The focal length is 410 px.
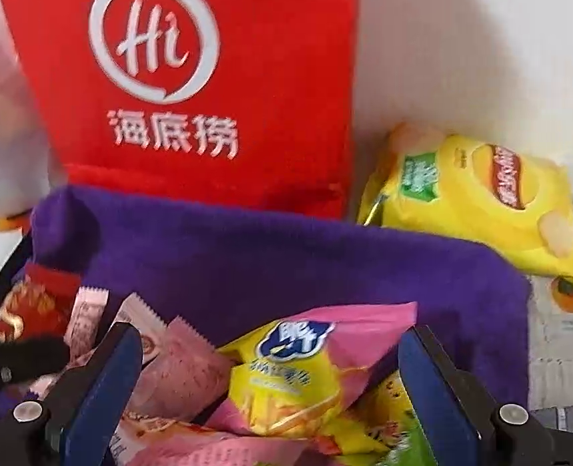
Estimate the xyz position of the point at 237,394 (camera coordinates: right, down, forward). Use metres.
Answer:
(-0.021, 0.071, 0.170)

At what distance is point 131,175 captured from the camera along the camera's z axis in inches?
11.23

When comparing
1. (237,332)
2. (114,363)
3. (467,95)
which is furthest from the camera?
(467,95)

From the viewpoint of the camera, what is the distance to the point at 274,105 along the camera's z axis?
0.713 ft

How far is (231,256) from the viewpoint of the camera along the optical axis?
11.08 inches

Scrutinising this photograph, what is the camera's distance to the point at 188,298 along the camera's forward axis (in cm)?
26.3

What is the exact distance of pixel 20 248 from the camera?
0.838 feet

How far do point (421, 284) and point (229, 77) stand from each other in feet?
0.567

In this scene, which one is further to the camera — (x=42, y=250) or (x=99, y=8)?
(x=42, y=250)

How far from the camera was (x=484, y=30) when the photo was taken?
0.837 ft

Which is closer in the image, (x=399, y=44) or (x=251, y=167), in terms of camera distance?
(x=251, y=167)

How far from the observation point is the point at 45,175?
0.315m

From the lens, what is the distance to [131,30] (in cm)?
19.8

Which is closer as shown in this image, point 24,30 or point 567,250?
point 24,30

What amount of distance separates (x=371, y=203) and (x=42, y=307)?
0.692 ft

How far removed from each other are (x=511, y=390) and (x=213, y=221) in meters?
0.214

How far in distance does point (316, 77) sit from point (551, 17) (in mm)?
205

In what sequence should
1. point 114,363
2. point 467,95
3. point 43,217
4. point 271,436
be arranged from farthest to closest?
point 467,95 → point 43,217 → point 271,436 → point 114,363

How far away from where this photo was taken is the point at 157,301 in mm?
262

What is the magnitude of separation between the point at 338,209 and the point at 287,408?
0.146 m

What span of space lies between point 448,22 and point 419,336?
254 mm

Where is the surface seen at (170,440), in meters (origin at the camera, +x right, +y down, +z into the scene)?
(-0.048, 0.088, 0.154)

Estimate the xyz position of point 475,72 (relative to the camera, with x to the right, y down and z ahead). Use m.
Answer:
(0.150, -0.125, 0.282)
